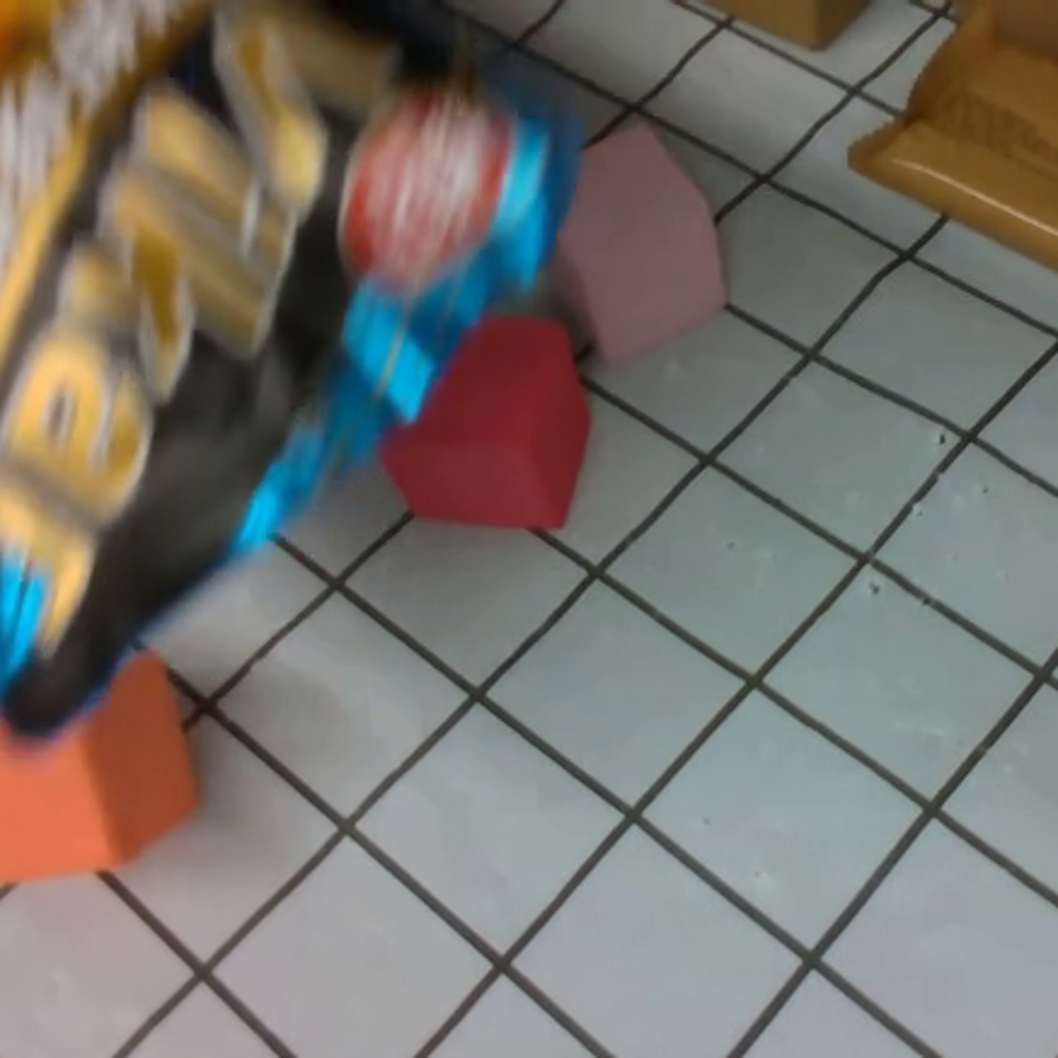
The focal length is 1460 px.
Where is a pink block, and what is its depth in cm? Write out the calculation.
Location: (640, 231)
Endpoints: (581, 169), (687, 329)
Size in the image = √((687 - 581)² + (329 - 169)²) = 192 px
Real size ≈ 4.6 cm
Distance = focal length × real size / size in the image = 1460 × 4.6 / 192 = 35.0 cm
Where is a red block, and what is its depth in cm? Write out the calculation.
Location: (492, 424)
Endpoints: (478, 525), (498, 320)
Size in the image = √((498 - 478)² + (525 - 320)²) = 206 px
Real size ≈ 4.8 cm
Distance = focal length × real size / size in the image = 1460 × 4.8 / 206 = 34.0 cm
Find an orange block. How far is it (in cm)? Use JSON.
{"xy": [66, 775], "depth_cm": 27.0}
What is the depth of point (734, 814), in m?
0.305
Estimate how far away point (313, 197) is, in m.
0.234
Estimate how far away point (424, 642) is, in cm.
33.2
